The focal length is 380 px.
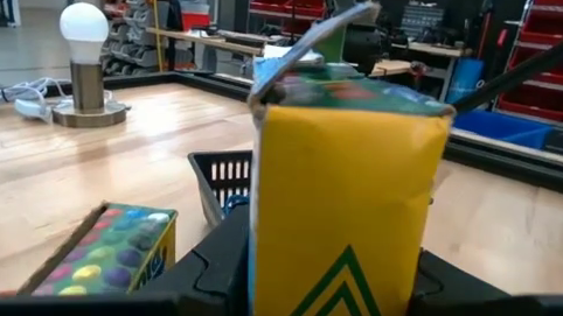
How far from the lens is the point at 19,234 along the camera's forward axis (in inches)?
10.33

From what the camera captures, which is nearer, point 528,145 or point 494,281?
point 494,281

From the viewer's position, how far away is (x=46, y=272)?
0.09 metres

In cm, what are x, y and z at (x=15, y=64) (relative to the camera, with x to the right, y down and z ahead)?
(-296.2, -104.2, 403.2)

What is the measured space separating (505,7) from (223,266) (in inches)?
173.38

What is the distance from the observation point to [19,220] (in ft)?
0.91

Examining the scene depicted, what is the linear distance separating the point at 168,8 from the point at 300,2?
2378mm

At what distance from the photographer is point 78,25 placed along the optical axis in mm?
461

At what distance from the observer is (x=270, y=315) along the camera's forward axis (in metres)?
0.06

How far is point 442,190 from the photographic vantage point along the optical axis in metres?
0.43

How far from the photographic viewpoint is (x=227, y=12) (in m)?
5.18

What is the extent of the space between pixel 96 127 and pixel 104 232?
0.43m

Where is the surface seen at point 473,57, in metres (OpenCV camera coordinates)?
(1.878, -0.985, 3.786)

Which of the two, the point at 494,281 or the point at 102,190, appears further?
the point at 102,190

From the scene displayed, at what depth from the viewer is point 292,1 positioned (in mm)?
4456

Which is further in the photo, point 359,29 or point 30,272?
point 359,29

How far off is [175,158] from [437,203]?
28.6 cm

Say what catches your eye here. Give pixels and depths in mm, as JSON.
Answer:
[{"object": "crayon box", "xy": [346, 225], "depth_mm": 59}]
